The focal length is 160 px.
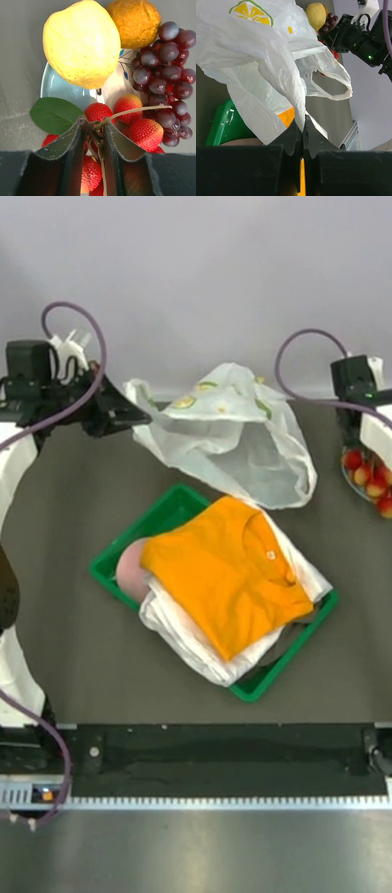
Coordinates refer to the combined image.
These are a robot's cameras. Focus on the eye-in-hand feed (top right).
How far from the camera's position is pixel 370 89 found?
81.5cm

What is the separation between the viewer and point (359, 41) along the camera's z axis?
15.48 inches

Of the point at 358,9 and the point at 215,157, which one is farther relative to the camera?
the point at 358,9

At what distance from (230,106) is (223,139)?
9.0 cm

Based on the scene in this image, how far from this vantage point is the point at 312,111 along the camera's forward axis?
595 millimetres

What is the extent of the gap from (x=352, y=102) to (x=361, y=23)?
56.3 centimetres

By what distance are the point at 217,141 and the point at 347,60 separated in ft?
2.419

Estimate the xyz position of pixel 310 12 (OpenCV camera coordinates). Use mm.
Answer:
(51, -269, 496)

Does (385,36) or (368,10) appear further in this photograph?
(368,10)

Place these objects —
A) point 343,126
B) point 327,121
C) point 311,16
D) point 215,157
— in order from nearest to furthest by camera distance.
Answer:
point 215,157 < point 311,16 < point 327,121 < point 343,126

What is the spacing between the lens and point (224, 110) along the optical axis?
290 mm

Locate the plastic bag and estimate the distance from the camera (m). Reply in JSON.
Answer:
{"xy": [250, 45], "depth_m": 0.119}

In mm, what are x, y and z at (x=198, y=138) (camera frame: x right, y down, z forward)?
(-180, 77, 306)

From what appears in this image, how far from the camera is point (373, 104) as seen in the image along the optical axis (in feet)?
2.751

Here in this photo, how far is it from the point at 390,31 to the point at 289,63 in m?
0.318

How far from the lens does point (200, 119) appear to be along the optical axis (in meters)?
0.309

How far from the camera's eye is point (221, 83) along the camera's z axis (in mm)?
339

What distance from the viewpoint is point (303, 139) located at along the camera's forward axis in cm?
9.3
